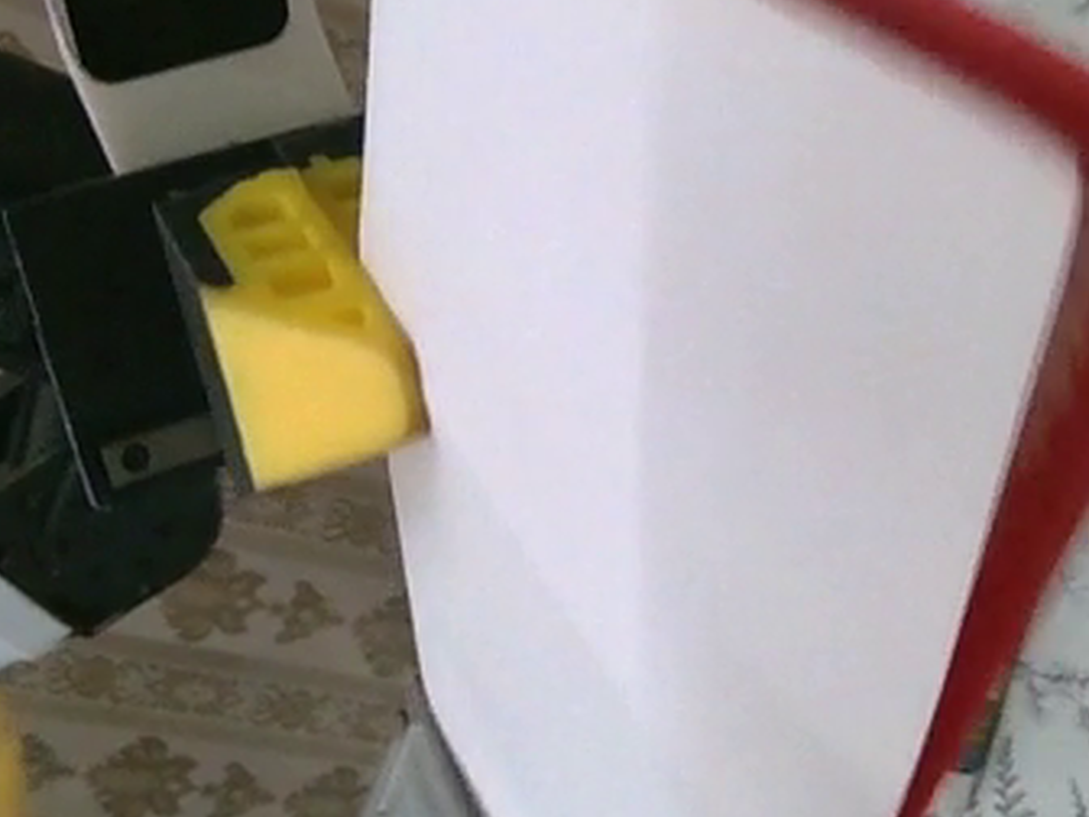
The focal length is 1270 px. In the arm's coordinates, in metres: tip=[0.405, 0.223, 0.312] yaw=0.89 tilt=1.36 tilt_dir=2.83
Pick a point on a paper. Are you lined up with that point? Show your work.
Paper: pixel (714, 260)
Going straight down, the gripper lands at: (903, 803)
Error right in the image ~ 0.015 m (measured in the arm's xy plane; from this camera angle, the point appears left of the landing spot)
Error up in the image ~ 0.039 m
Image right, in the arm's axes = (cos(yaw), sin(yaw)) = (cos(0.89), sin(0.89)) = (0.629, 0.777)
Image up, in the arm's axes = (-sin(yaw), cos(yaw)) = (-0.777, 0.629)
Move = error right * image right + error up * image up = 0.015 * (0.629, 0.777) + 0.039 * (-0.777, 0.629) = (-0.021, 0.036) m
Target = tip + move = (0.405, 0.223) + (-0.021, 0.036) = (0.384, 0.259) m
Length of the move = sqrt((-0.021)**2 + 0.036**2) = 0.042 m
Lined up (within 0.02 m)? 0.042 >= 0.02, so no
